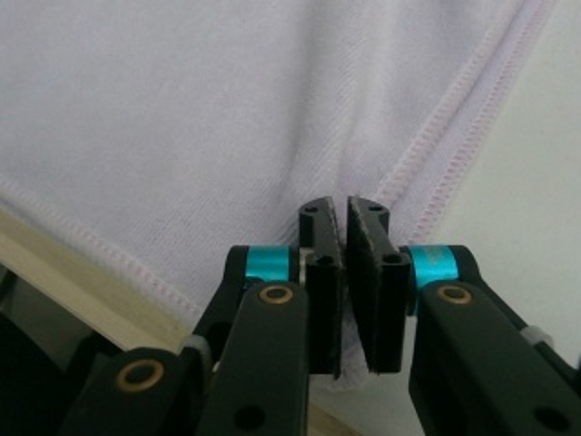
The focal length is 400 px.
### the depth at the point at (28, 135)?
0.150m

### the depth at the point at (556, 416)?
0.044m

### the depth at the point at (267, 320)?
0.061m

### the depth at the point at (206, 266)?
0.111m

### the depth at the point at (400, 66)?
0.148m

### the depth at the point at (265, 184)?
0.125m

